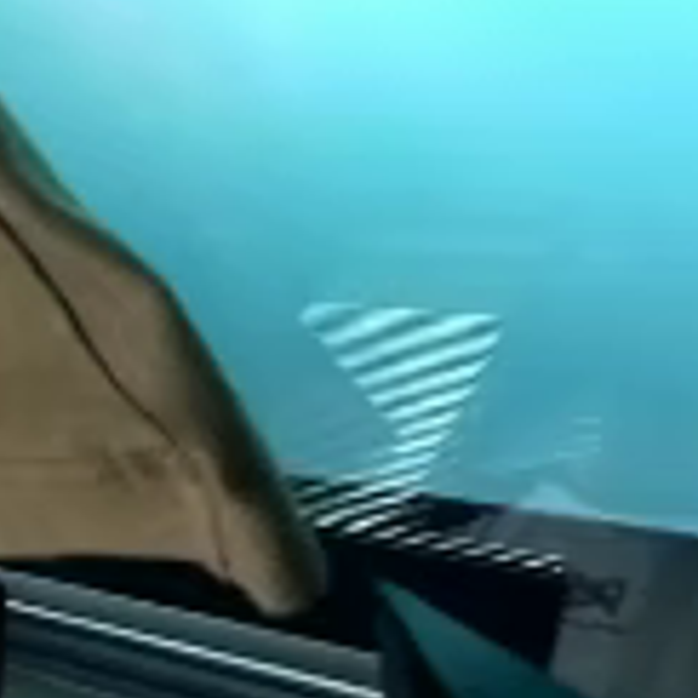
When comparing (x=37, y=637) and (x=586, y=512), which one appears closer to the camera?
(x=586, y=512)

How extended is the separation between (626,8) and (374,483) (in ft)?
0.27

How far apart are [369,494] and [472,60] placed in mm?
74

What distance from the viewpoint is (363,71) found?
0.15m

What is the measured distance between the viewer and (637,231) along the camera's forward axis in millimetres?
150

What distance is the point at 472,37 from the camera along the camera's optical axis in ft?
0.47

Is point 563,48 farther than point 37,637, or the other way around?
point 37,637

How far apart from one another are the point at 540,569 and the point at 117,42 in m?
0.10

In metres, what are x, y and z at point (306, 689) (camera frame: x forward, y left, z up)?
(0.237, 0.008, -0.062)

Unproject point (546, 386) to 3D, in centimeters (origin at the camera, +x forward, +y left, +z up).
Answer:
(16.9, -2.4, -0.5)

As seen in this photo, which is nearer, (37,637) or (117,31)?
(117,31)

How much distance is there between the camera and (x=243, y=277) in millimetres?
174

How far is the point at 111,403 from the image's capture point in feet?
0.66

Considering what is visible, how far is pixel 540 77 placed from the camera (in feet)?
0.47

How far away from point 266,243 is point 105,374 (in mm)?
42

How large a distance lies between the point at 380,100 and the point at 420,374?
0.04 m

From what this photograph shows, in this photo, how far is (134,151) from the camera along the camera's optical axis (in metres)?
0.17

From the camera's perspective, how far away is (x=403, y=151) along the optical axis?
153 millimetres

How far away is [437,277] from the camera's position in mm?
163

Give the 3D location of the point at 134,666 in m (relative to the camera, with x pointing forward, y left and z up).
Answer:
(0.253, 0.042, -0.063)
